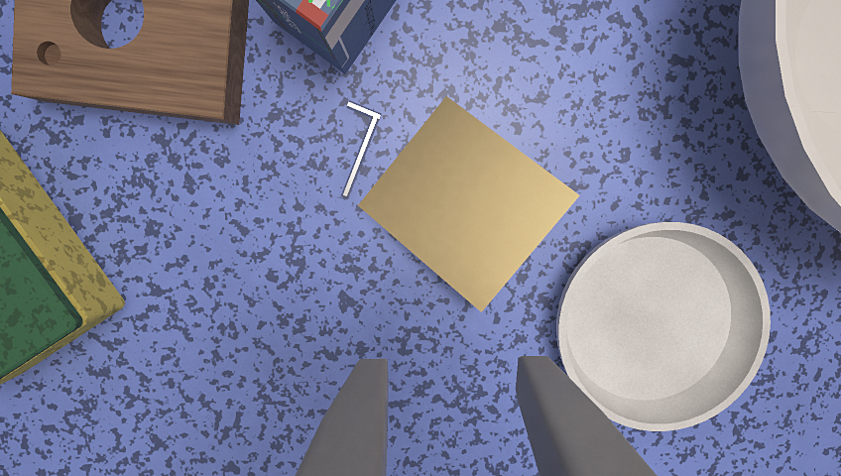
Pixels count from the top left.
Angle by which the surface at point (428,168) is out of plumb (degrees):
70
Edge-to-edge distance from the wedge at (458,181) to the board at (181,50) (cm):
5.8
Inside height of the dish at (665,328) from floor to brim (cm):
1.4
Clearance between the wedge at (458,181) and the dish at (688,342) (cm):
2.1
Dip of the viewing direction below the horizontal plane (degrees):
84
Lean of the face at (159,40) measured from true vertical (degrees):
90
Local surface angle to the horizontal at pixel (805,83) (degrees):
1
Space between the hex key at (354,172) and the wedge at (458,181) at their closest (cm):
0.5
